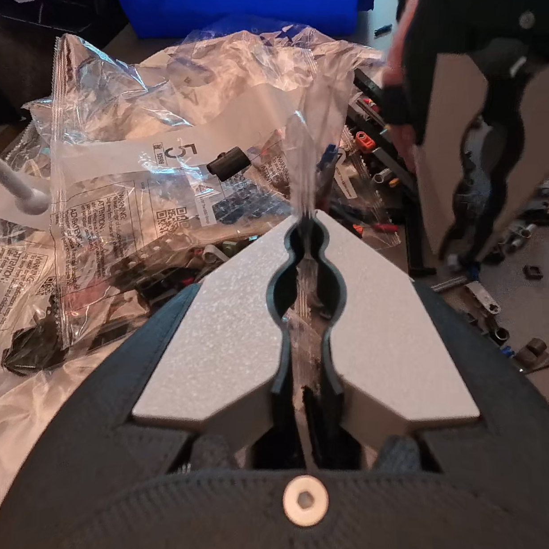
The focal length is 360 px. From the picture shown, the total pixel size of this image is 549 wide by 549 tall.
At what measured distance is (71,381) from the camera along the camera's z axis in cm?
19.3

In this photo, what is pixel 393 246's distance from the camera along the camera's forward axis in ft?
0.747

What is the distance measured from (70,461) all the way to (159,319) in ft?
0.105

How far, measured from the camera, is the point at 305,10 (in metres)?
0.371

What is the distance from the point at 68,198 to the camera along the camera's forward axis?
217 mm

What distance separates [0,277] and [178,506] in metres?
0.231

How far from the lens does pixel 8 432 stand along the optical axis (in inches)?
7.68

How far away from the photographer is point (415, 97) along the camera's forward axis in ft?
0.513

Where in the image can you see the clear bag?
(300,148)

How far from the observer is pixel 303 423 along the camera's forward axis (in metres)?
0.178

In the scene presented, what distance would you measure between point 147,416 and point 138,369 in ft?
0.036

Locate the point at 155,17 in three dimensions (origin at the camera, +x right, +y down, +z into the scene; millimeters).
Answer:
(-135, -298, 410)

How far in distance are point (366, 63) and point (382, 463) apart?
1.167 feet

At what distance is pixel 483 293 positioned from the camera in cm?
19.4

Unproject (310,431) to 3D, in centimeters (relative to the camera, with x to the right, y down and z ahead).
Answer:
(1.8, 7.3, 17.3)
